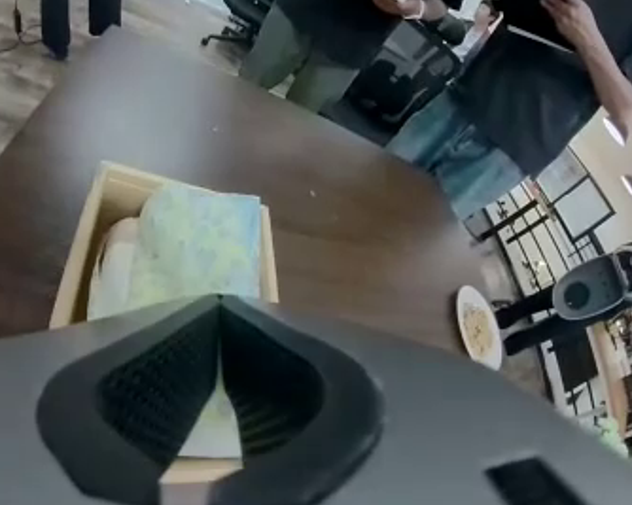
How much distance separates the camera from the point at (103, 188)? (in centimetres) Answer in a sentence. From the lens, the point at (103, 188) is about 13.6 centimetres away.
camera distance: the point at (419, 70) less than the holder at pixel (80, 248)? no
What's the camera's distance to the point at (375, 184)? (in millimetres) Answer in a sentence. The camera sees the point at (375, 184) at a depth of 510 millimetres.
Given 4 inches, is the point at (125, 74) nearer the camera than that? no
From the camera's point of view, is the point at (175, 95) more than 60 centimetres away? no
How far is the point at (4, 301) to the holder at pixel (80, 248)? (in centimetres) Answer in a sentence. The distance of the point at (4, 301) from the holder at pixel (80, 248) is about 9.6 centimetres.
